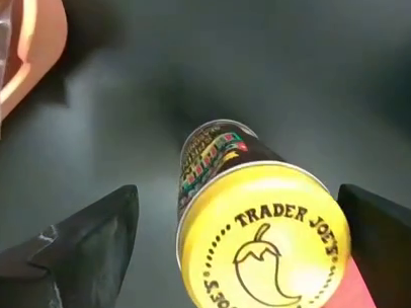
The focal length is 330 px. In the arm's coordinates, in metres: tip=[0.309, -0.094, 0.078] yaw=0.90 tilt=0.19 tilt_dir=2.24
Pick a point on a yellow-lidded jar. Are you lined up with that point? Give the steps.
Yellow-lidded jar: pixel (262, 244)
Spot straight below the gripper: (249, 200)
Gap right in the picture ≈ 0.000 m
Gap up in the picture ≈ -0.003 m
Picture right, in the arm's axes = (cos(yaw), sin(yaw)) = (cos(0.90), sin(0.90)) = (0.622, 0.783)
Picture up, in the arm's axes = (-sin(yaw), cos(yaw)) = (-0.783, 0.622)
Move = gap right × picture right + gap up × picture up = 0.000 × (0.622, 0.783) + (-0.003) × (-0.783, 0.622) = (0.002, -0.002) m
Target = tip + move = (0.309, -0.094) + (0.002, -0.002) = (0.311, -0.096) m
Length of the move = √(0.002² + (-0.002)²) = 0.003 m
Lined up (within 0.02 m)? 0.003 < 0.02, so yes
